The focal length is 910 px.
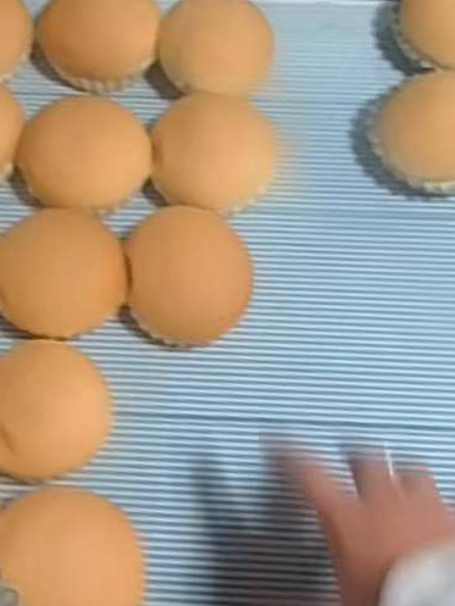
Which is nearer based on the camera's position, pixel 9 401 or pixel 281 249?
pixel 9 401

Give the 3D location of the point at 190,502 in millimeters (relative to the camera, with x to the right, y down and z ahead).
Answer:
(-24, 126, 579)

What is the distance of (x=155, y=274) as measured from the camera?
1.958 feet

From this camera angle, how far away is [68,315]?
58.9 centimetres

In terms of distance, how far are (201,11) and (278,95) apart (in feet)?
0.285

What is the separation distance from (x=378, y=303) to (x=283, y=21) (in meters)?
0.244

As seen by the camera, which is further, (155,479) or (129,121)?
(129,121)

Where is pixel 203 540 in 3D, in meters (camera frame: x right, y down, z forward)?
(-0.016, 0.148, 0.571)

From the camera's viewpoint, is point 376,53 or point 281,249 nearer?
point 281,249

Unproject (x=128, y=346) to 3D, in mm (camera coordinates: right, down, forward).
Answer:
(-68, 30, 619)

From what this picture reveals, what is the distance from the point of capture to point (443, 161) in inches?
26.03

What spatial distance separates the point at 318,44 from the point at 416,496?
395 mm

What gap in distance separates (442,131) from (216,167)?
165 mm

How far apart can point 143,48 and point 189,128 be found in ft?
0.298

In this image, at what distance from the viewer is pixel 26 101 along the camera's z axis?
2.267 ft

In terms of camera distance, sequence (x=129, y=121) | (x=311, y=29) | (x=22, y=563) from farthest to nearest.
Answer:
(x=311, y=29), (x=129, y=121), (x=22, y=563)

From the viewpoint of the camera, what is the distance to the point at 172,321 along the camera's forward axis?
23.53 inches

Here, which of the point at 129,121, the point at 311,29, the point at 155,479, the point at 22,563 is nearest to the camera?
the point at 22,563

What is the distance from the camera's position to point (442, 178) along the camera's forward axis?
0.663m

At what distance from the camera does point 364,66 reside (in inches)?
28.59

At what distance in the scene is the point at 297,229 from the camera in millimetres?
673

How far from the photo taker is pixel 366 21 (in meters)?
0.743

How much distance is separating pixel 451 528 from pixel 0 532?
245 mm
